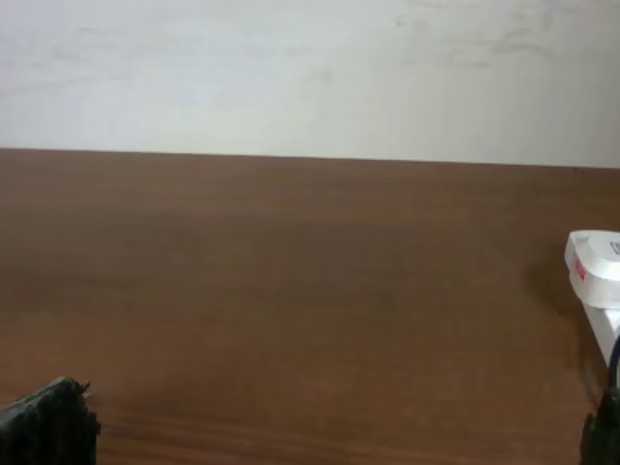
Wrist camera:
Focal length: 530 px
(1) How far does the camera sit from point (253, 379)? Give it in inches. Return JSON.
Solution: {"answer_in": 13.2}
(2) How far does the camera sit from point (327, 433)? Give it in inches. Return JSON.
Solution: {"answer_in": 11.7}
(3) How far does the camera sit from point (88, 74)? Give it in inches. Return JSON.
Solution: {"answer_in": 24.7}
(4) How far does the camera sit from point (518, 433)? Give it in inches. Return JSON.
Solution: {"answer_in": 11.4}
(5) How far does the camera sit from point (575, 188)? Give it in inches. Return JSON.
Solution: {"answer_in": 21.0}
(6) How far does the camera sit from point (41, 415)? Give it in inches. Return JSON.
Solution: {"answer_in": 3.3}
